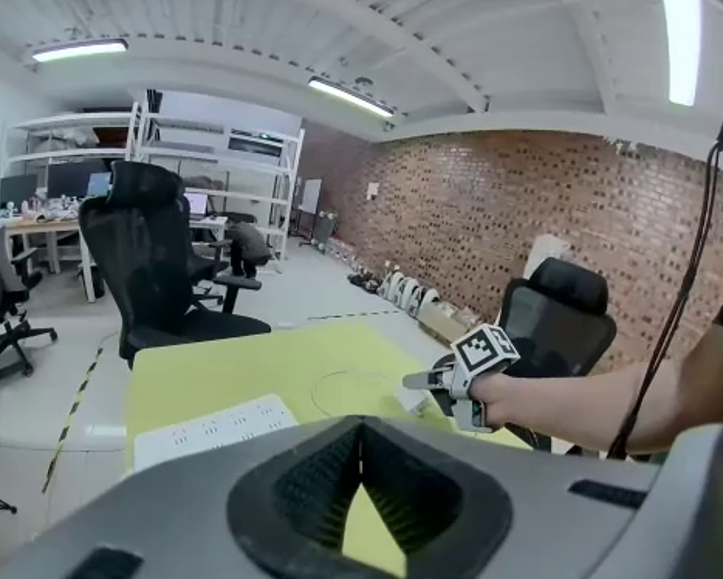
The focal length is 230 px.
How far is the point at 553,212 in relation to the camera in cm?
181.3

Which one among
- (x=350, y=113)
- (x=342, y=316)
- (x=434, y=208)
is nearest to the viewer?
(x=342, y=316)

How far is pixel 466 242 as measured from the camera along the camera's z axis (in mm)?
2608

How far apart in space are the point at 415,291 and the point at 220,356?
8.551ft

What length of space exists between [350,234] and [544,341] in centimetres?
409.3

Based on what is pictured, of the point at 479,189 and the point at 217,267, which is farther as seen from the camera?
the point at 479,189

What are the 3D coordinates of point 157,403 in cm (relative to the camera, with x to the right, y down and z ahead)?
(-32.7, 17.7, 27.5)

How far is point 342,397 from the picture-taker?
40.8cm

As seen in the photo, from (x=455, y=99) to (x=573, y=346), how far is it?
3.351 metres

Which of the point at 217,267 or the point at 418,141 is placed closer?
the point at 217,267

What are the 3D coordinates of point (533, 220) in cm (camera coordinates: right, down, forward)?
(168.7, -70.2, 198.1)

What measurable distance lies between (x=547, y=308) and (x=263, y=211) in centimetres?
448.6

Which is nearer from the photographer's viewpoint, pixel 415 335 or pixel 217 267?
pixel 217 267

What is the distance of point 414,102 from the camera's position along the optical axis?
9.780 feet

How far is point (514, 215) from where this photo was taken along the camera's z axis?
83.97 inches

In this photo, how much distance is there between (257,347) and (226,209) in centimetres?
437.3

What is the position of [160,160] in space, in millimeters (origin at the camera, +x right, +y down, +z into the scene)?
(-2949, -1972, 2594)

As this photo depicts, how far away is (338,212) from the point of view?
4.994m

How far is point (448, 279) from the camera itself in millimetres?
2808

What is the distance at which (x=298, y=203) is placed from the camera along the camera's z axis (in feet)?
20.759

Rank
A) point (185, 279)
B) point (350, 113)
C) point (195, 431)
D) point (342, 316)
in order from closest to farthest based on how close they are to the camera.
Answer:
point (195, 431)
point (185, 279)
point (342, 316)
point (350, 113)

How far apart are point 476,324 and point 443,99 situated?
2.997 meters

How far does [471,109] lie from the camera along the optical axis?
2482 millimetres
